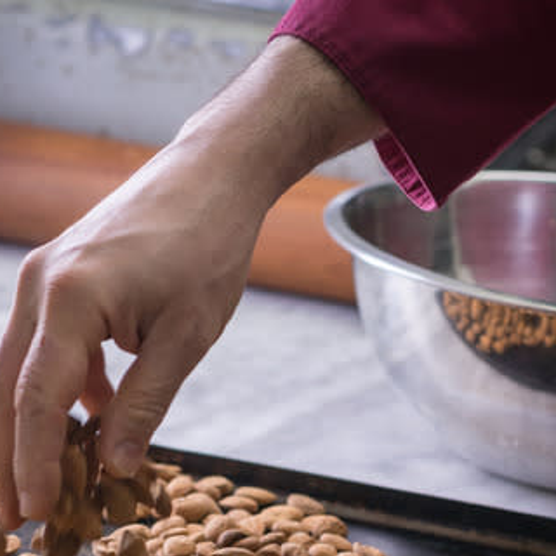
If I'm looking through this camera, how far away is the cuff of sleeve? (Unit: cm) Answer in JSON. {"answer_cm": 90.6}
Is pixel (169, 178) located more distant from the camera compared to pixel (518, 445)? Answer in JSON. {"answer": false}
Pixel (336, 0): more than 40cm from the lens or not? Answer in JSON. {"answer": true}
Please report the distance between the lens and pixel (419, 171). (Unit: cm) Answer in JSON. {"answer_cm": 93.8}
